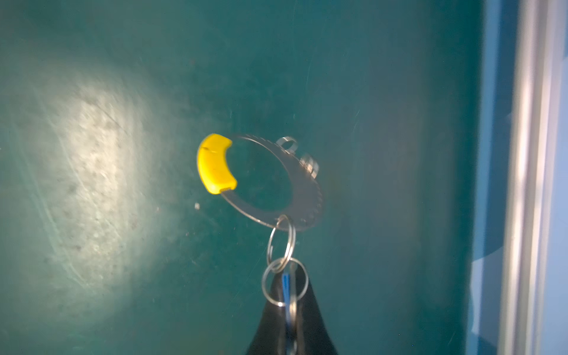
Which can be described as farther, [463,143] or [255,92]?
[463,143]

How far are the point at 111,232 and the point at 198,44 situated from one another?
20.0cm

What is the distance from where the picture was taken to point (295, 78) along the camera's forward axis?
0.794 feet

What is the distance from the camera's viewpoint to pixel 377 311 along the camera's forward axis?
291mm

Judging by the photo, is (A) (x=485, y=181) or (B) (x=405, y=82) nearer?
(B) (x=405, y=82)

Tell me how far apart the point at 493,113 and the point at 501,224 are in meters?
0.168

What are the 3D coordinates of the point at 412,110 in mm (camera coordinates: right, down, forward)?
(186, -70, 291)

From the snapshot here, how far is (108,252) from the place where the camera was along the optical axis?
0.198m

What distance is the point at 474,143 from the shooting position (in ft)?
1.085

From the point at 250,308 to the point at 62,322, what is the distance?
7.05 inches

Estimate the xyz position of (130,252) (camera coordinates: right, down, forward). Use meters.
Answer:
(-0.158, 0.086, 0.203)

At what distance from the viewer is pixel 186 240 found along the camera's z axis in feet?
0.712

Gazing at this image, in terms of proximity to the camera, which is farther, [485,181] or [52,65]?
[485,181]

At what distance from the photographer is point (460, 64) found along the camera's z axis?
31.3cm

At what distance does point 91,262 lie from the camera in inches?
7.66

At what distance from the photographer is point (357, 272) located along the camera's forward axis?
10.96 inches

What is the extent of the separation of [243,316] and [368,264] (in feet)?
0.584

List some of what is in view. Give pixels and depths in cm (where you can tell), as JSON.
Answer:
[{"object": "keyring", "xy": [305, 190]}, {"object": "smooth yellow sleeve", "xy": [215, 164]}, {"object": "keys", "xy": [286, 281], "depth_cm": 8.3}]
